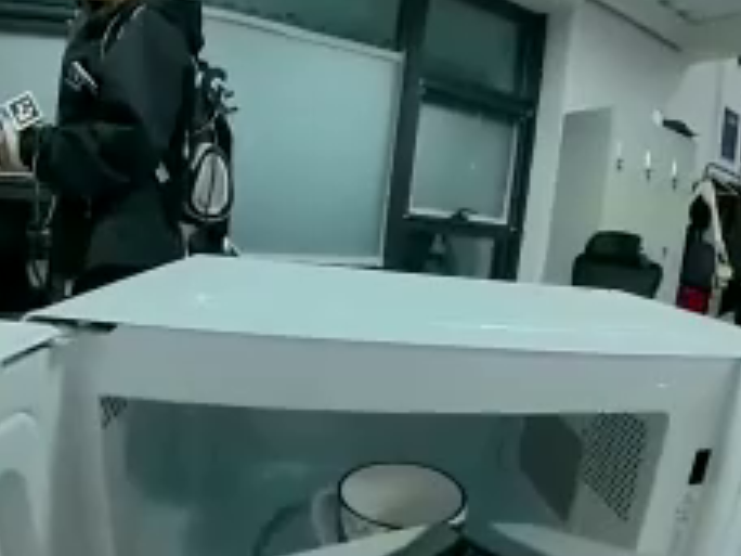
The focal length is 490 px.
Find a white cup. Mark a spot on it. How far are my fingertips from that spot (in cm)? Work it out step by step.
Where the fingertips would meet: pixel (470, 520), depth ≈ 11.0 cm
White cup: pixel (381, 499), depth ≈ 28.5 cm
Forward = object depth - fingertip depth = 28.5 - 11.0 = 17.5 cm
Right of the fingertips ≈ -4.2 cm
Down from the fingertips ≈ 7.1 cm
Total distance = √(forward² + right² + down²) = √(17.5² + (-4.2)² + 7.1²) = 19.3 cm
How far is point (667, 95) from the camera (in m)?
3.341
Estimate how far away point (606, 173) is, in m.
2.585
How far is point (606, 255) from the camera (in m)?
2.318
